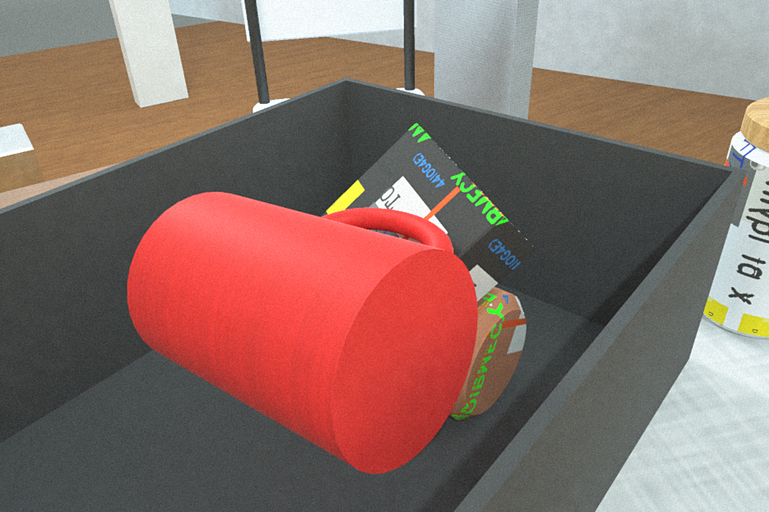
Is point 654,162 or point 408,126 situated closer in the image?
point 654,162

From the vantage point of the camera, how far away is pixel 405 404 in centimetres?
20.2

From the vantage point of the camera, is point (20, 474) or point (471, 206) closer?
point (471, 206)

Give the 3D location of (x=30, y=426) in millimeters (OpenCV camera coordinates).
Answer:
(-189, 91, 335)

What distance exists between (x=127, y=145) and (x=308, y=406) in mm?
2682

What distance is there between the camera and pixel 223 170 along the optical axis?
0.380 metres

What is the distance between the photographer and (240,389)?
206 mm

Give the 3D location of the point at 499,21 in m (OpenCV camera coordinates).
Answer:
(0.322, -0.658, 1.764)

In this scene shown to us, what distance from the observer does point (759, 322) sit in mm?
366

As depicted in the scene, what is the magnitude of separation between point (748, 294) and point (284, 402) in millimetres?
295

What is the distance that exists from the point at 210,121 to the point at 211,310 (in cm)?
276.3

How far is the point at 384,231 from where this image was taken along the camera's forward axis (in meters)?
0.289

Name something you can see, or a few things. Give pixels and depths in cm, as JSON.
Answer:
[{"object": "mug", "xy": [312, 318], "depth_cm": 18.0}]

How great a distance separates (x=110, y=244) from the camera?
338mm

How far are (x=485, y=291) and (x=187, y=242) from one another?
0.413ft

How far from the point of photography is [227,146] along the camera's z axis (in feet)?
1.234

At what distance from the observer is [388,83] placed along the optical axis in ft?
10.365
